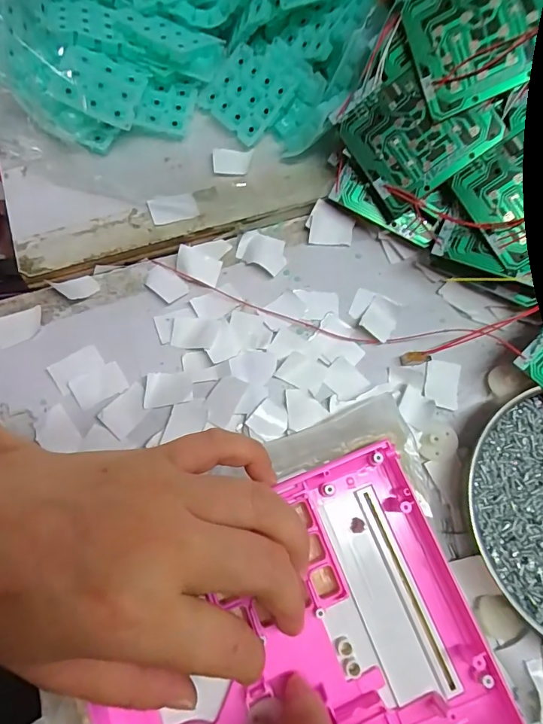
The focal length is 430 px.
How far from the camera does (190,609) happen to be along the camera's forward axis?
149 mm

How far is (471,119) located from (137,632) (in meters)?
0.292

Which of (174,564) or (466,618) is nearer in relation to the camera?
(174,564)

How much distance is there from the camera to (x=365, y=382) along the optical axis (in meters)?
0.266

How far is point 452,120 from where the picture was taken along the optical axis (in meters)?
0.247

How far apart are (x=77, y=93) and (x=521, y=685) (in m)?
0.411

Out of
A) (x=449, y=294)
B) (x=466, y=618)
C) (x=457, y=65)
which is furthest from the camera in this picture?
(x=449, y=294)

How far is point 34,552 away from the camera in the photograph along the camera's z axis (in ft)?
0.479

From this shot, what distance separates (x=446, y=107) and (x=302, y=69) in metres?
0.106

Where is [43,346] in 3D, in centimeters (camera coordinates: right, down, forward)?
(-14.1, -1.0, 26.7)

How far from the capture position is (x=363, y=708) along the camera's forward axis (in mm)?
189

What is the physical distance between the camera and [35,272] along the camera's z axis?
26.8cm

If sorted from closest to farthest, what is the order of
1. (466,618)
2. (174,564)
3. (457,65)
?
(174,564) → (466,618) → (457,65)

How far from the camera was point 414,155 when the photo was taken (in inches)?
10.06

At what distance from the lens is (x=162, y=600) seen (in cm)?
14.4

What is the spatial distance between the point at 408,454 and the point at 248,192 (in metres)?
0.194

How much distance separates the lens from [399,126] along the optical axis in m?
0.256

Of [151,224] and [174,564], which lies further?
[151,224]

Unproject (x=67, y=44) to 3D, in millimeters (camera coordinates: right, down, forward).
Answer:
(-130, -203, 277)

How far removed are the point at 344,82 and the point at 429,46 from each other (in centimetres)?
5.5

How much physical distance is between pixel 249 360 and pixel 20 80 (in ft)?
0.734

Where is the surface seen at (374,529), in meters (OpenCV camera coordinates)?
(0.051, 0.083, 0.216)

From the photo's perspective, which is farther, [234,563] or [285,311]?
[285,311]
